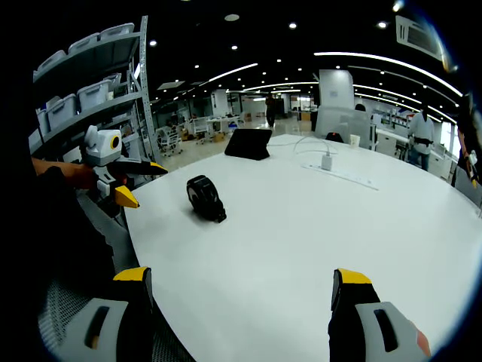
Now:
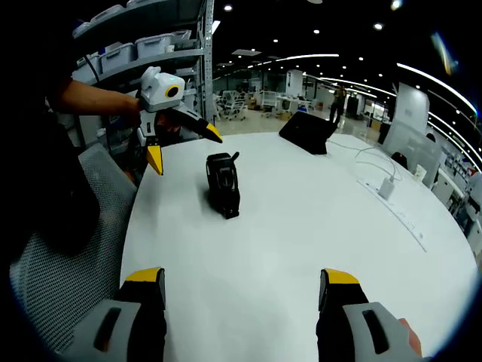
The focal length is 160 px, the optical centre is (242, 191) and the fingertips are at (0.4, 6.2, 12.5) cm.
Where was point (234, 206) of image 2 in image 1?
[220, 212]
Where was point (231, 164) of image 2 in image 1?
[208, 181]
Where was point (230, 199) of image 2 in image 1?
[215, 208]
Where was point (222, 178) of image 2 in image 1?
[207, 192]
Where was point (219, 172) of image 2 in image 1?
[203, 188]
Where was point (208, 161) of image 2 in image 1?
[190, 184]
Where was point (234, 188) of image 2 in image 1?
[216, 199]
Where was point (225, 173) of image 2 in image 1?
[208, 188]
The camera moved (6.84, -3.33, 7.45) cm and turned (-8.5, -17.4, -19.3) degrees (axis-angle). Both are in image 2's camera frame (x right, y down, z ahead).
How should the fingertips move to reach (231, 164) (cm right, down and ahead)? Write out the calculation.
Match in image 1: (208, 181)
Lens distortion: small
Corrected for the turn = (208, 181) rotated by (8.5, 17.4, 19.3) degrees = (265, 155)
Disparity in x = 265 - 231 = 34 px
Pixels from centre = 265 - 242 = 23 px
Depth = (focal length * move right - pixels from centre * move ahead) / disparity = (160 * 6.84 - 23 * 7.45) / 34 = (1094.4 - 171.35) / 34 = 923.05 / 34 = 27.1 cm
Right of the camera = (x - centre x) * depth / focal length = (231 - 242) * 27.1 / 160 = -1.9 cm
Down from the camera = (y - centre y) * depth / focal length = (164 - 191) * 27.1 / 160 = -4.6 cm
Offset = (right, down, depth) - fingertips = (-1.9, -4.6, 27.1) - (0.4, 6.2, 12.5) = (-2.3, -10.8, 14.6) cm
Between the fingers? no
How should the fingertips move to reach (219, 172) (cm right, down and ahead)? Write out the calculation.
Match in image 1: (203, 188)
Lens distortion: small
Corrected for the turn = (203, 188) rotated by (8.5, 17.4, 19.3) degrees = (258, 160)
Disparity in x = 258 - 219 = 39 px
Pixels from centre = 258 - 242 = 16 px
Depth = (focal length * move right - pixels from centre * move ahead) / disparity = (160 * 6.84 - 16 * 7.45) / 39 = (1094.4 - 119.2) / 39 = 975.2 / 39 = 25.0 cm
Right of the camera = (x - centre x) * depth / focal length = (219 - 242) * 25.0 / 160 = -3.6 cm
Down from the camera = (y - centre y) * depth / focal length = (172 - 191) * 25.0 / 160 = -3.0 cm
Offset = (right, down, depth) - fingertips = (-3.6, -3.0, 25.0) - (0.4, 6.2, 12.5) = (-4.0, -9.2, 12.5) cm
Between the fingers? no
